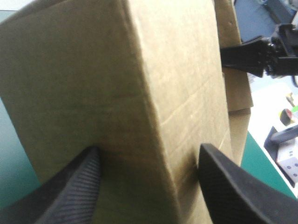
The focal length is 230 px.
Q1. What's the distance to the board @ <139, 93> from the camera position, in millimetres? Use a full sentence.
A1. The camera depth at the board @ <139, 93> is 91 mm.

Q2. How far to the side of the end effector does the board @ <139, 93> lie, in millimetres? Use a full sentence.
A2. The horizontal offset in the image from the tool tip to the board @ <139, 93> is 5 mm left.

